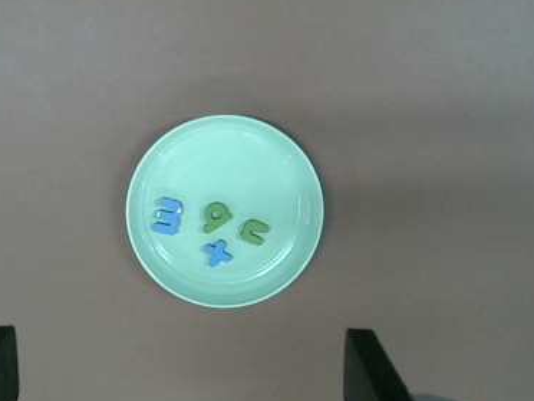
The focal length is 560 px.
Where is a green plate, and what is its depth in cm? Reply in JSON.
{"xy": [290, 173], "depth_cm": 57.9}
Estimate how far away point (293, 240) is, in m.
0.59
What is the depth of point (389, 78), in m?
0.57
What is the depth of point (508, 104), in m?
0.58
